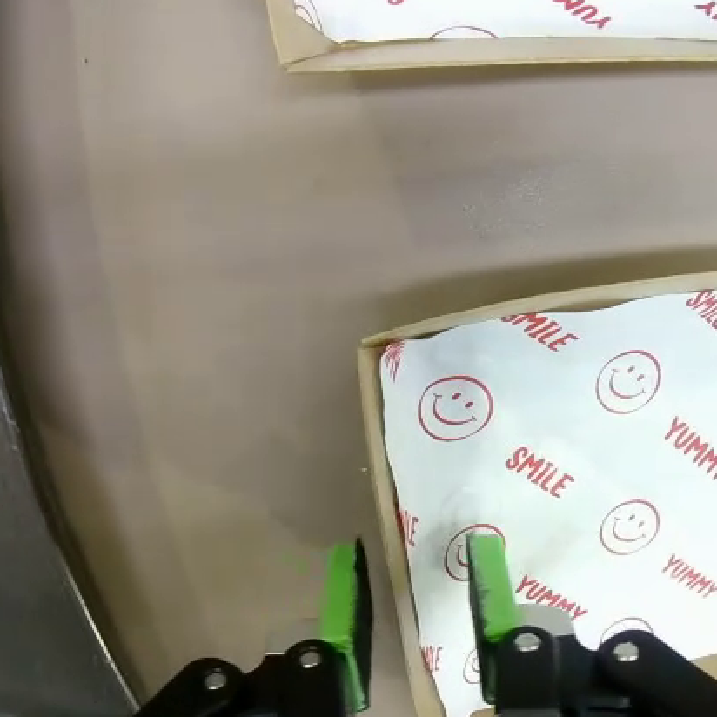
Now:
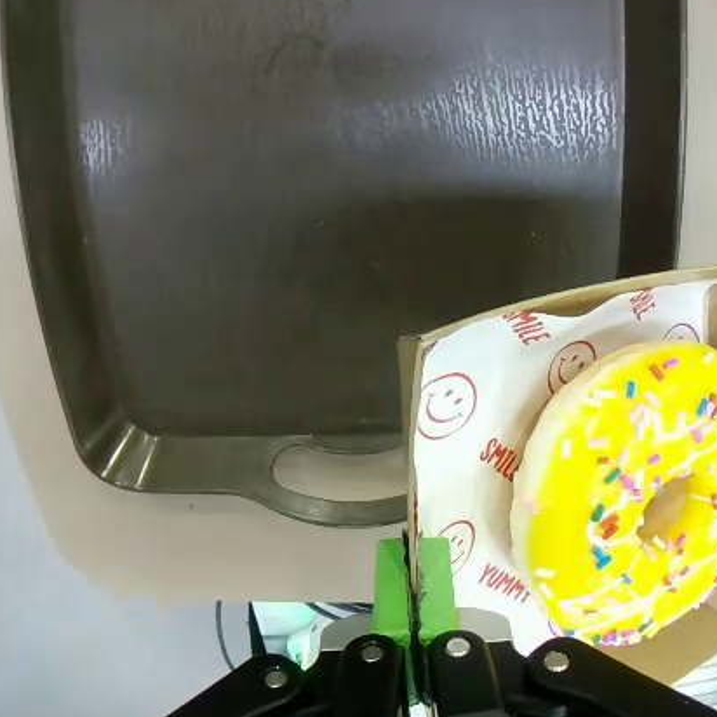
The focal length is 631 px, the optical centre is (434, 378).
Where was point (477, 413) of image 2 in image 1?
moved
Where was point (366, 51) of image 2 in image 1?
out of view
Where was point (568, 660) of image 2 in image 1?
on the gripper
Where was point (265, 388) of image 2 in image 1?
out of view
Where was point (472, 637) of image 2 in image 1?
on the gripper
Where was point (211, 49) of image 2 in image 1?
out of view
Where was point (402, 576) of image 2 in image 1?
on the gripper
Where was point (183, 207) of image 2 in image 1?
out of view
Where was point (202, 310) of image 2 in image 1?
out of view
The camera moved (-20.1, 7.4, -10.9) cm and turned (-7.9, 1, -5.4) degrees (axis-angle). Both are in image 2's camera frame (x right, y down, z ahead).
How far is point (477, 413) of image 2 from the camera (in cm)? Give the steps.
Match in image 1: it moved, so can't triangulate
Depth by eye ≈ 14.8 cm
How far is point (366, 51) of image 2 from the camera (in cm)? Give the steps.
Match in image 1: out of view, so can't triangulate
Depth by eye ≈ 23.5 cm
